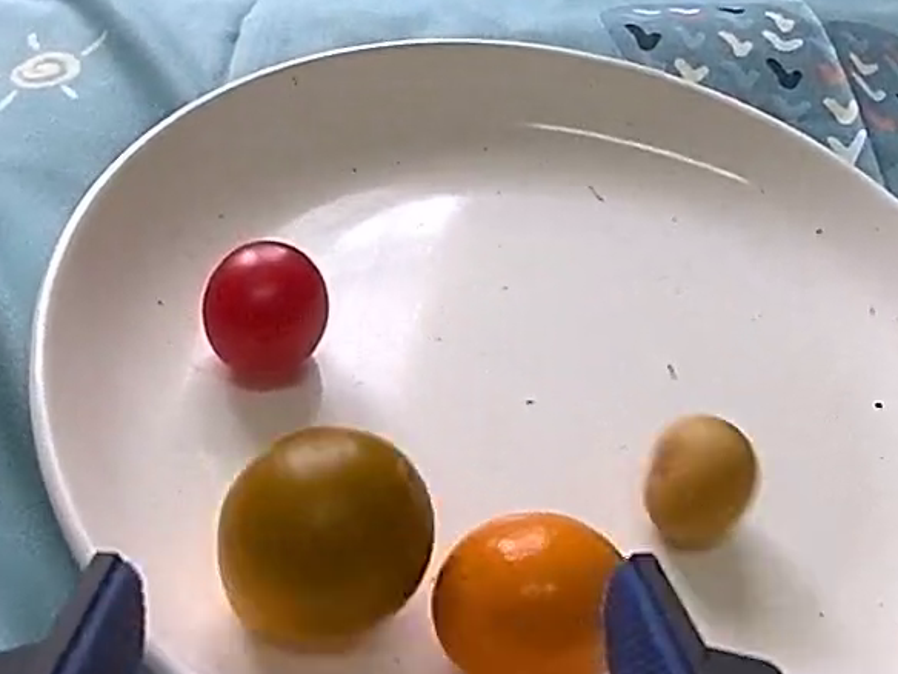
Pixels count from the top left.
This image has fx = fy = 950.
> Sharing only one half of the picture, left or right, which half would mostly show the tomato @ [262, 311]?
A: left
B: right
A
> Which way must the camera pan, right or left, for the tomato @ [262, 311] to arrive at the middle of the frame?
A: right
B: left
B
